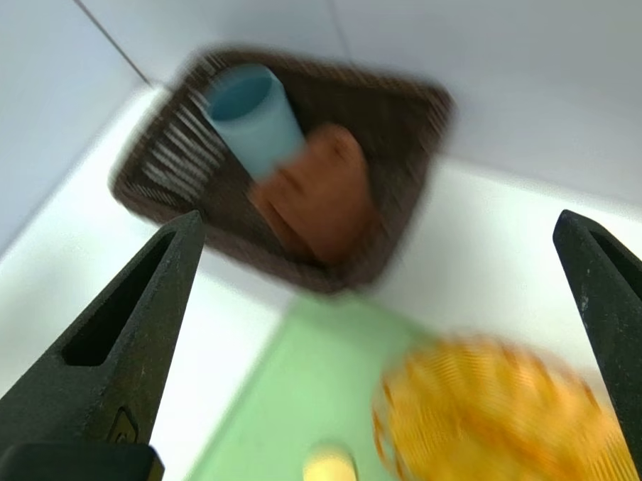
how far away is the surface at (431,75) from the camera in this shot
[cm]

37.2

what is distance of the surface at (50,107) to the camera
[cm]

61.3

Which is farther out, the surface at (239,418) or the surface at (330,221)?

surface at (239,418)

The surface at (168,440) vs the surface at (333,184), which is nearer the lens?

surface at (333,184)

Depth of the surface at (159,90) from the viewer? [cm]

69.2

From the surface at (159,90), how far is the surface at (50,107)? [cm]

14.8

Estimate the true distance between the surface at (333,184) and the surface at (239,418). [cm]

22.5

